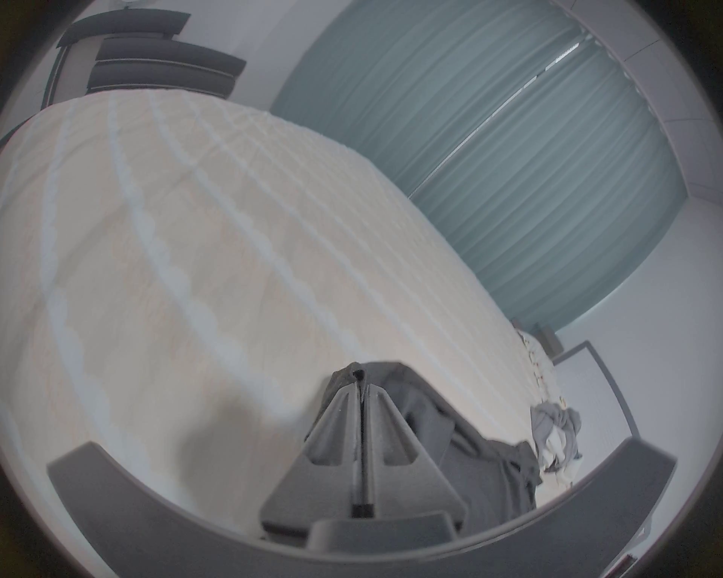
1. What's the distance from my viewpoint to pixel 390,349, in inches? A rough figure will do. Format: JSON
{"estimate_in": 8}
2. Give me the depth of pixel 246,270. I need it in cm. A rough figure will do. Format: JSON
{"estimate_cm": 14}
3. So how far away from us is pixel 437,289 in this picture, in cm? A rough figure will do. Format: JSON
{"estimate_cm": 39}
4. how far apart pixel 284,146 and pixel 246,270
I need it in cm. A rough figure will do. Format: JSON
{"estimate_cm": 35}
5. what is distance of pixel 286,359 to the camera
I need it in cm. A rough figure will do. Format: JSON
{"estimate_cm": 12}
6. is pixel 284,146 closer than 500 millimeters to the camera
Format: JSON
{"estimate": true}
